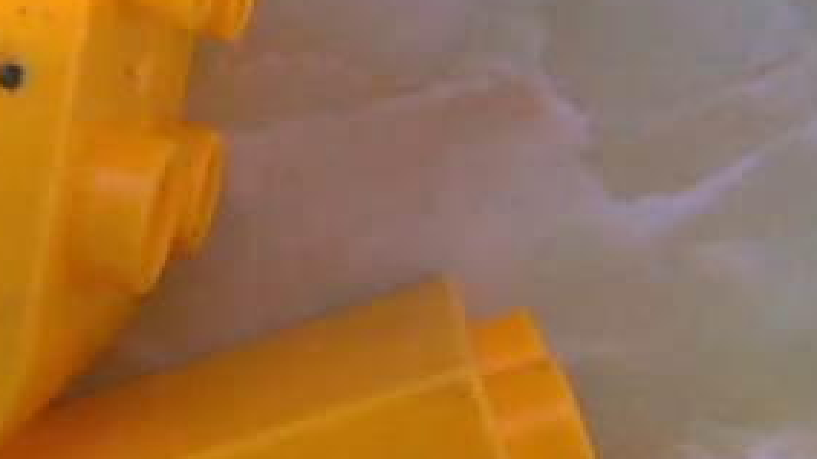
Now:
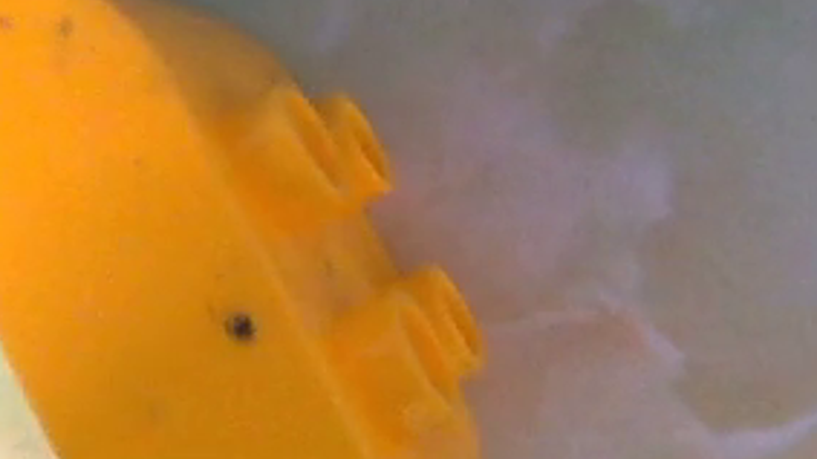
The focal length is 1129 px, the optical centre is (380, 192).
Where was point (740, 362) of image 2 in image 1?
[646, 125]
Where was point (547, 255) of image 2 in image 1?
[442, 22]
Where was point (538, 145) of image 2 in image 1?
out of view
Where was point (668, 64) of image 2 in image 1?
out of view
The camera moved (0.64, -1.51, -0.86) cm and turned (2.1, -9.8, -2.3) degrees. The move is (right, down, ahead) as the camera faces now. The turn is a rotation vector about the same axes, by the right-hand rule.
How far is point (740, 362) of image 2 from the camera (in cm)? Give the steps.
Same point in image 1: (646, 125)
Lens distortion: small
Corrected for the turn = (646, 125) rotated by (-2.1, 9.8, 2.3) degrees = (862, 179)
Parallax in y = 179 - 362 = -183 px
Pixels from centre = 179 - 192 = -13 px
Depth = (focal length · move down - pixels from centre · move ahead) / parallax = (1129 · (-1.51) - (-13) · (-0.86)) / (-183) = (-1704.79 - 11.18) / (-183) = -1715.97 / (-183) = 9.4 cm
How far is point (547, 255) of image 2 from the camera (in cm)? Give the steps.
Same point in image 1: (442, 22)
Lens distortion: small
Corrected for the turn = (442, 22) rotated by (-2.1, 9.8, 2.3) degrees = (645, 67)
Parallax in y = 67 - 255 = -188 px
Pixels from centre = 67 - 192 = -125 px
Depth = (focal length · move down - pixels from centre · move ahead) / parallax = (1129 · (-1.51) - (-125) · (-0.86)) / (-188) = (-1704.79 - 107.5) / (-188) = -1812.29 / (-188) = 9.6 cm
